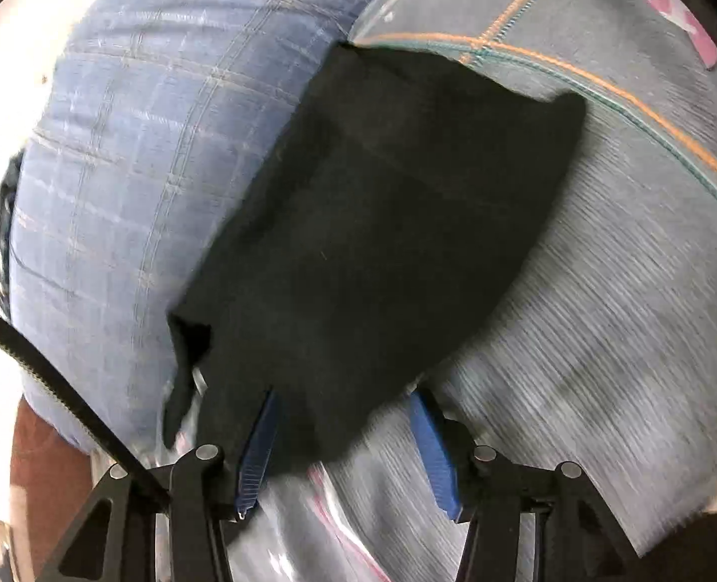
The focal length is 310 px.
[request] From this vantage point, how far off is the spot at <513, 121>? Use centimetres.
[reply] 10 cm
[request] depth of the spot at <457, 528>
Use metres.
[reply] 0.08 m
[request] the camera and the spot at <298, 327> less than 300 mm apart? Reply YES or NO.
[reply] YES
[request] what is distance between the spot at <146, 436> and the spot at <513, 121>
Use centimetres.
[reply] 84 cm
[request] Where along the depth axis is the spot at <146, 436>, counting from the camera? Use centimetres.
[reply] 55 cm
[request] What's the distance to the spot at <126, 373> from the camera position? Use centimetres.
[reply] 47 cm
